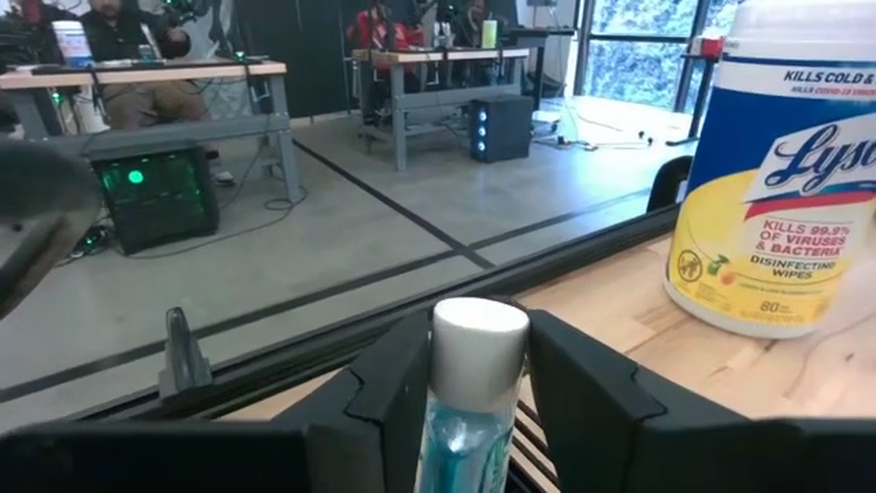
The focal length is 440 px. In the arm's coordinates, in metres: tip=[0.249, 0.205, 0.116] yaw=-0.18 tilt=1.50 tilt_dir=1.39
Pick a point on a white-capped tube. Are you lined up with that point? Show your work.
White-capped tube: pixel (478, 341)
Spot straight below the gripper: (481, 327)
Offset right in the picture ≈ -0.002 m
Offset up in the picture ≈ -0.014 m
Picture right, in the arm's axes = (cos(yaw), sin(yaw)) = (cos(-0.18), sin(-0.18)) = (0.984, -0.179)
Picture up, in the arm's axes = (-sin(yaw), cos(yaw)) = (0.179, 0.984)
Move = offset right × picture right + offset up × picture up = -0.002 × (0.984, -0.179) + (-0.014) × (0.179, 0.984) = (-0.004, -0.013) m
New position = tip + move = (0.249, 0.205) + (-0.004, -0.013) = (0.245, 0.192) m
Distance to move = √((-0.004)² + (-0.013)²) = 0.014 m
Lined up (within 0.02 m)? 0.014 < 0.02, so yes
